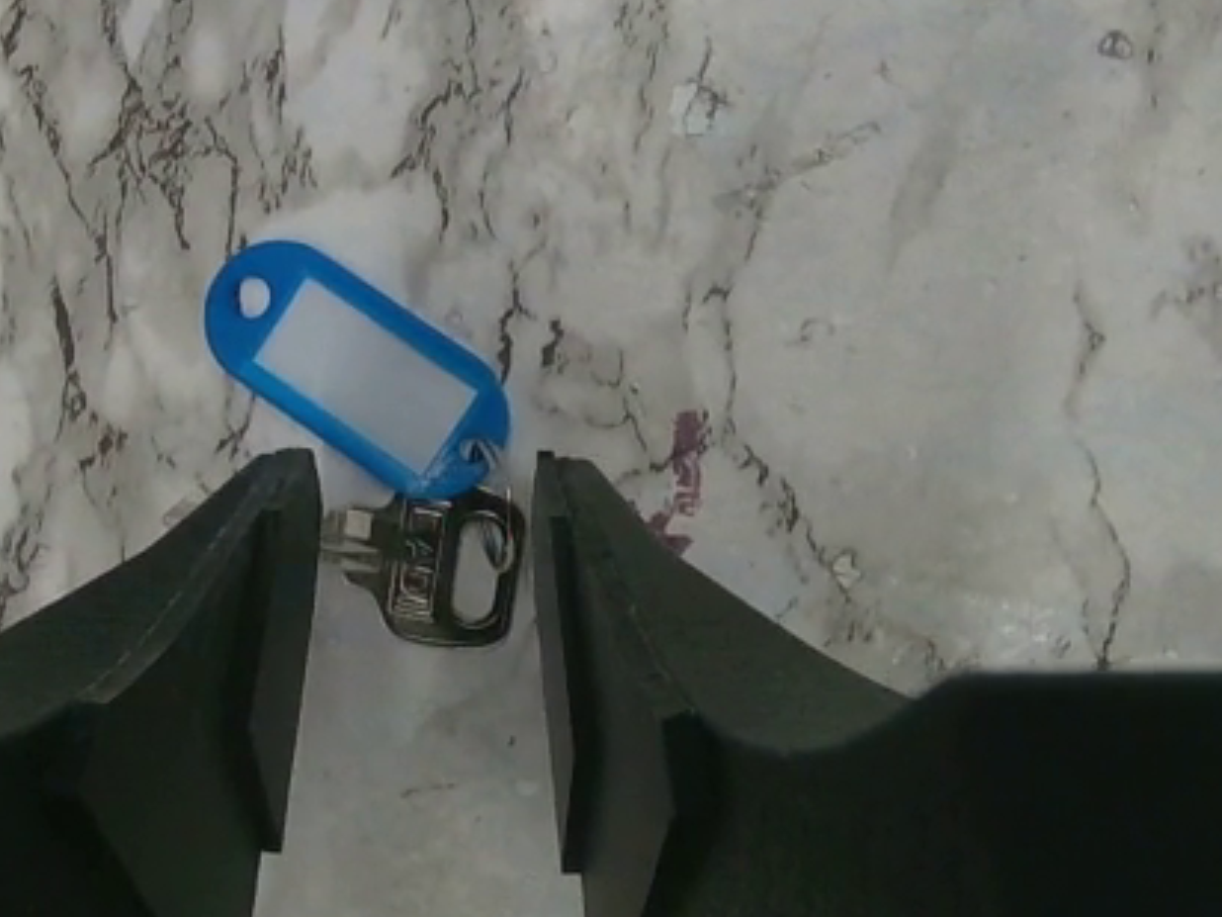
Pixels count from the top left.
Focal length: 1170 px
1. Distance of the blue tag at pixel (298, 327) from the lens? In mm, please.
169 mm
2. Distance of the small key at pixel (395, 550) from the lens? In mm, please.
168 mm
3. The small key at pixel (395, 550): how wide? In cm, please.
2.6 cm
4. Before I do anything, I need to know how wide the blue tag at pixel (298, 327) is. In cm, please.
2.2 cm
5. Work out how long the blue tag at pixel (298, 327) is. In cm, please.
4.8 cm
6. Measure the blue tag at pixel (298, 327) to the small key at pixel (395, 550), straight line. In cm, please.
3.5 cm
